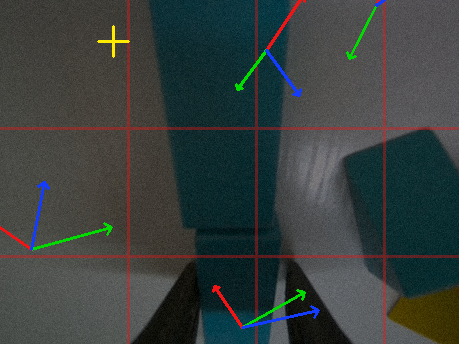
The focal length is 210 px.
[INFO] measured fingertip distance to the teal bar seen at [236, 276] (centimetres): 2
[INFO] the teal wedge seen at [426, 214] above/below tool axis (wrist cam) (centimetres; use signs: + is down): -4
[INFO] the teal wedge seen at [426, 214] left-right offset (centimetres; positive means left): -6
